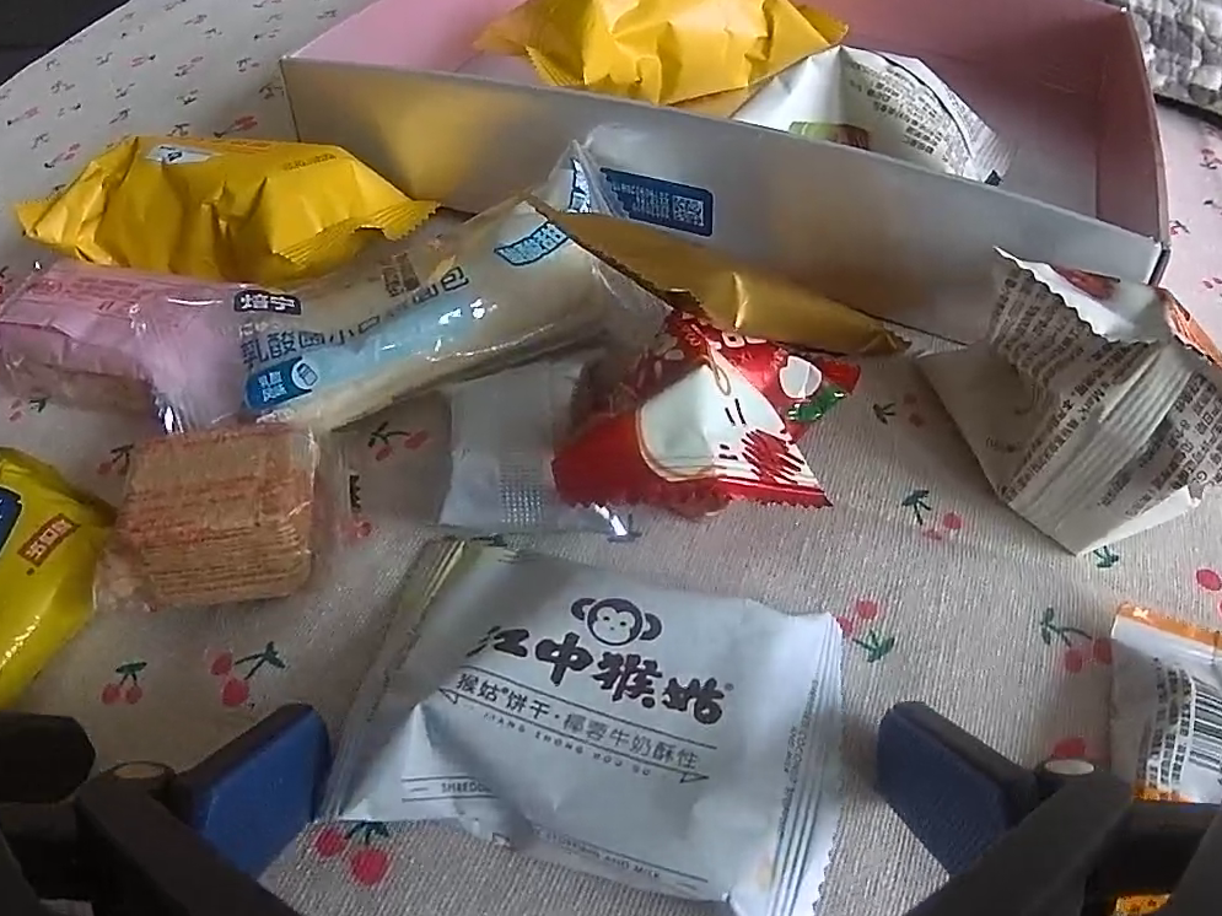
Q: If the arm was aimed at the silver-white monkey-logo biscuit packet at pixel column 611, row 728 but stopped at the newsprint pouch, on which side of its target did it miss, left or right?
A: right
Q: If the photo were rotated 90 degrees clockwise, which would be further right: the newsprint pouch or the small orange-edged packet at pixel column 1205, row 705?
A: the newsprint pouch
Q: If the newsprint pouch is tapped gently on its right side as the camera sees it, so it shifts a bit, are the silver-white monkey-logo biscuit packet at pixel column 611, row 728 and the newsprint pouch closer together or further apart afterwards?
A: closer together
